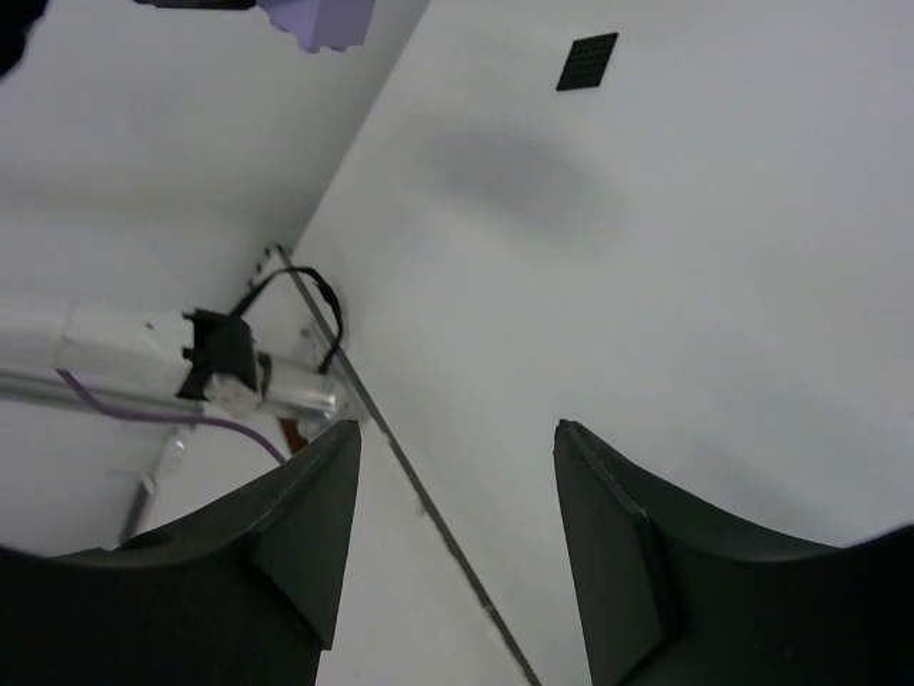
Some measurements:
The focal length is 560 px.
How far does the TCP still need to travel forward to reach the level of the lavender lego brick?

0.158 m from the fingertips.

Must the jaws be moved left so they line up with the lavender lego brick? (yes/no)

Yes

